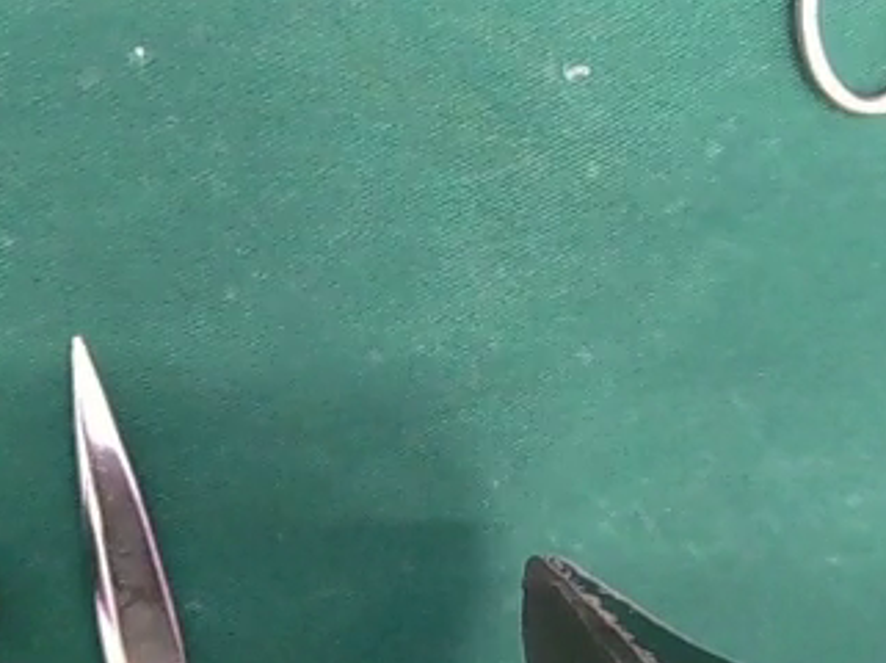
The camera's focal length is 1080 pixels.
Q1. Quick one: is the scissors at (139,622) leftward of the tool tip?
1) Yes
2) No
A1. 1

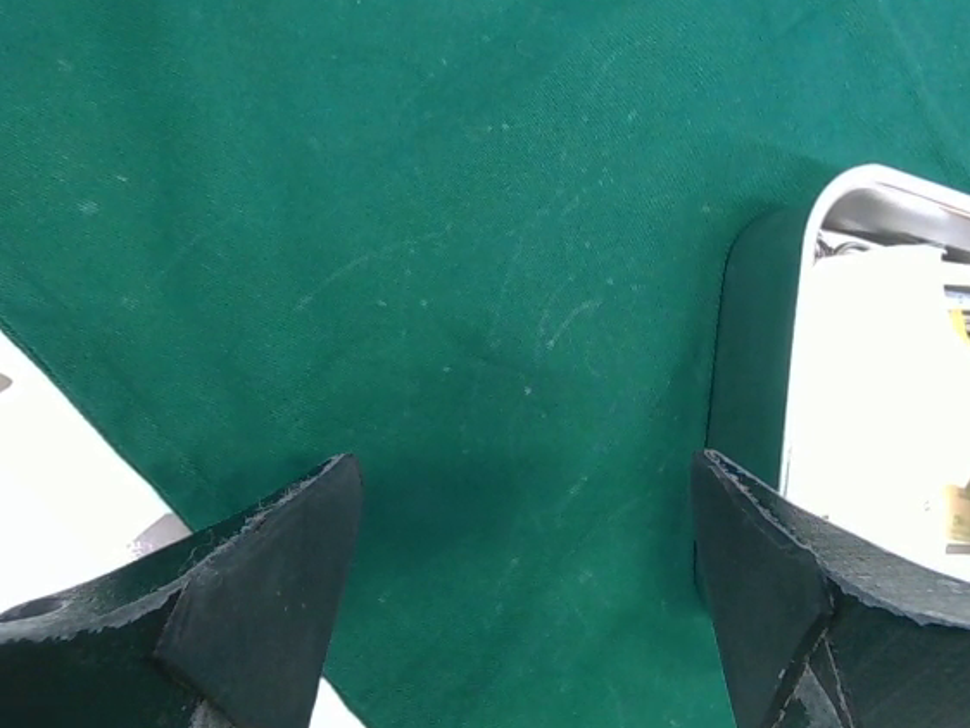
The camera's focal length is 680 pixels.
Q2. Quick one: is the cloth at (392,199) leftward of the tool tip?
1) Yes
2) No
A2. 1

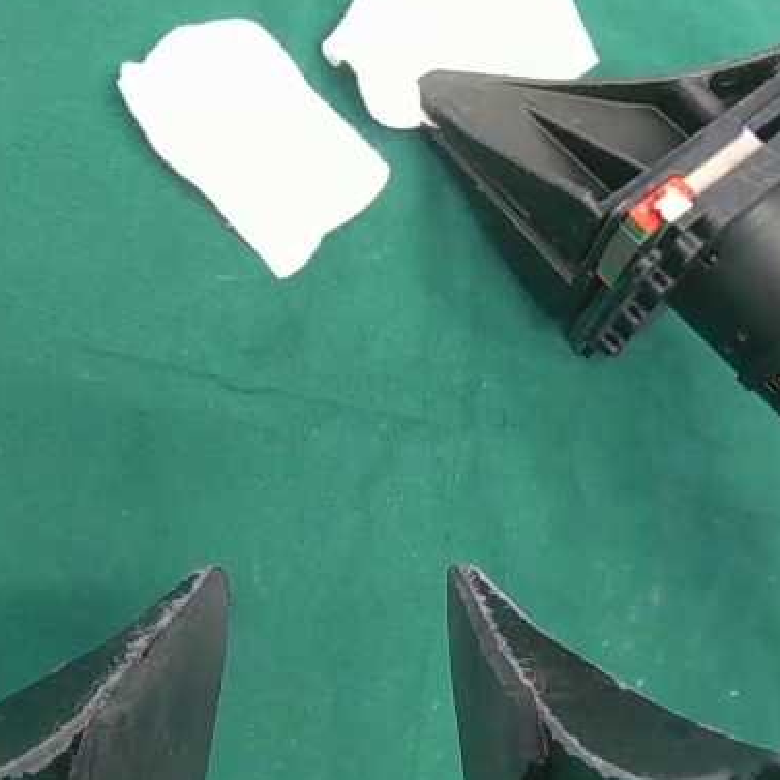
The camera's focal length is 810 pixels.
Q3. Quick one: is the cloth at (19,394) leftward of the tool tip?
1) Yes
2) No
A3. 1

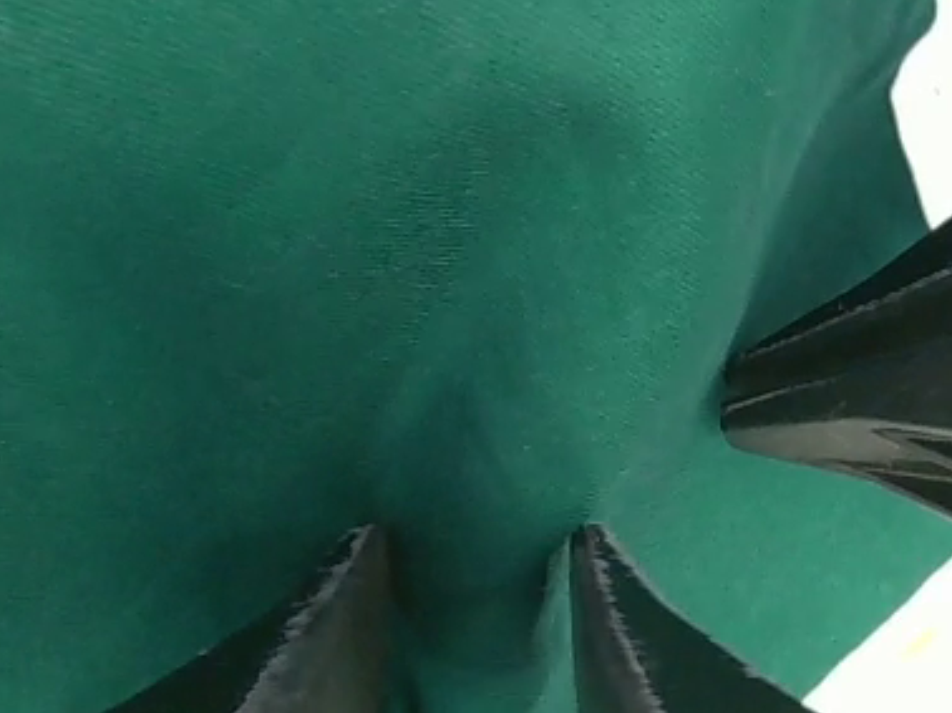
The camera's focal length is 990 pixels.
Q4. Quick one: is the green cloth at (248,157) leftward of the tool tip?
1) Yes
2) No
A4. 1

